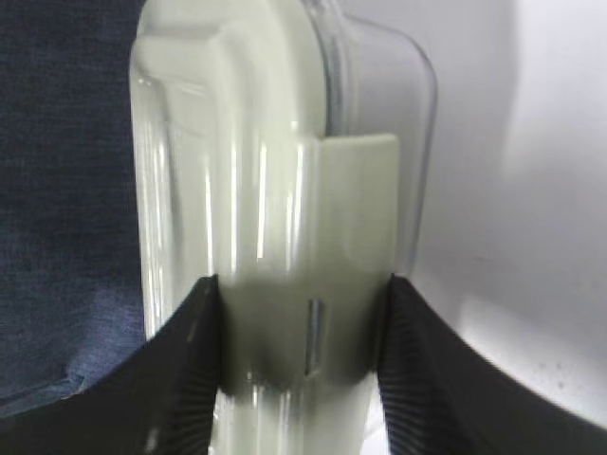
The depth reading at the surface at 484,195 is 4.8 inches.
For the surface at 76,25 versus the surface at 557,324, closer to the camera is the surface at 557,324.
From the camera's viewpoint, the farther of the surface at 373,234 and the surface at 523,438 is the surface at 373,234.
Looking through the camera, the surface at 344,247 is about 3.7 inches away.
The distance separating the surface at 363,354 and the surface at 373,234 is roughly 1.2 inches.
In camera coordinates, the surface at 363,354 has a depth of 4.2 inches.
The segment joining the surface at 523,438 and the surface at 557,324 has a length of 2.4 inches.
